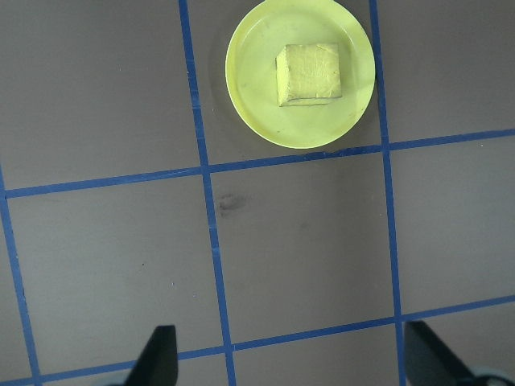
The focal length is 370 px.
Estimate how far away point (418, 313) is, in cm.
52.1
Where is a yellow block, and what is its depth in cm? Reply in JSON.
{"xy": [307, 75], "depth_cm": 40.6}
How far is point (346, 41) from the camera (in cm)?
46.2
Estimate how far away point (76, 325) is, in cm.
46.8
